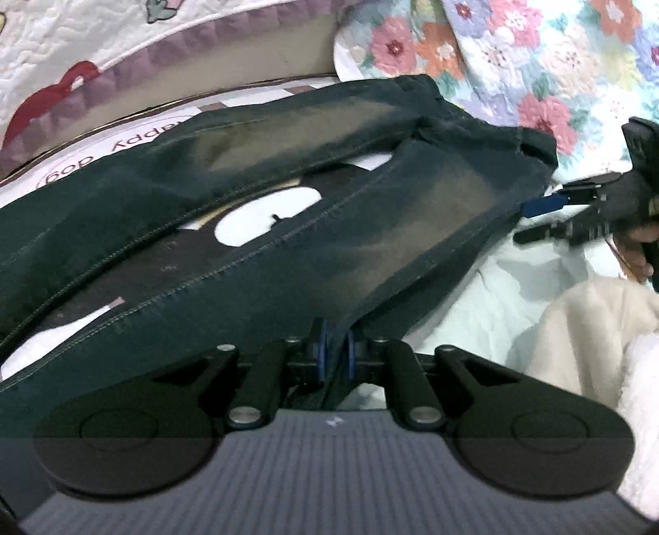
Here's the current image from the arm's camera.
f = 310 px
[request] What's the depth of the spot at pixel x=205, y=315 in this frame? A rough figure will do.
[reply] roughly 17 centimetres
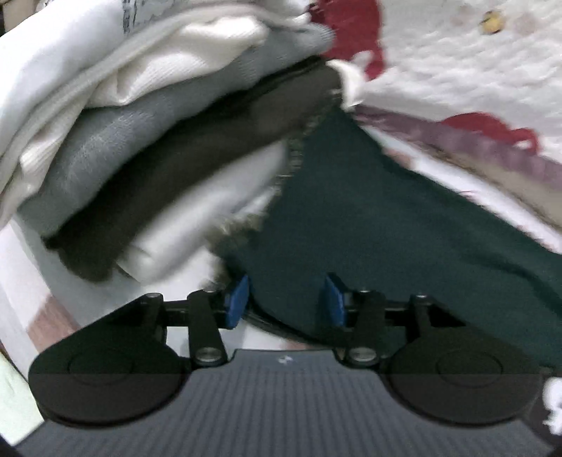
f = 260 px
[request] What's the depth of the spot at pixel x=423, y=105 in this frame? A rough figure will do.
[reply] roughly 33 centimetres
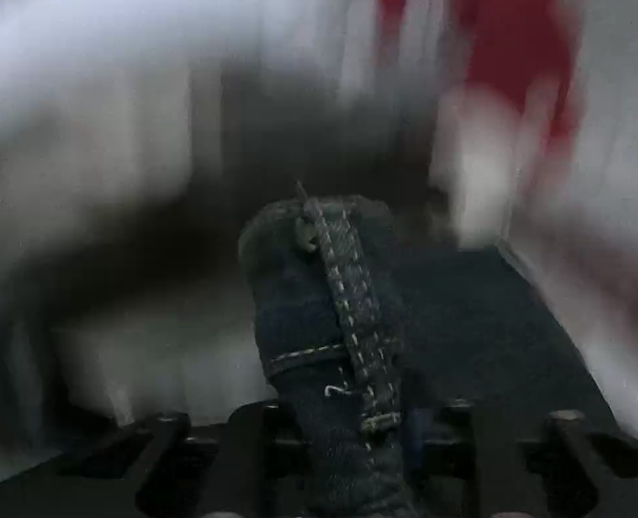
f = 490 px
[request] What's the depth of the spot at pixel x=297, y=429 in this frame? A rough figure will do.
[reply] roughly 10 centimetres
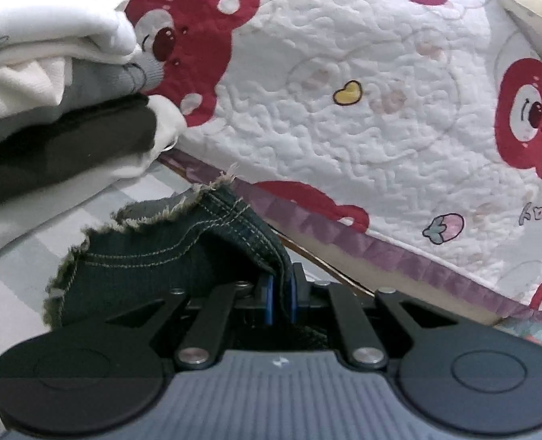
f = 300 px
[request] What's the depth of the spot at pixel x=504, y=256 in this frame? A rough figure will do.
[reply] roughly 45 centimetres
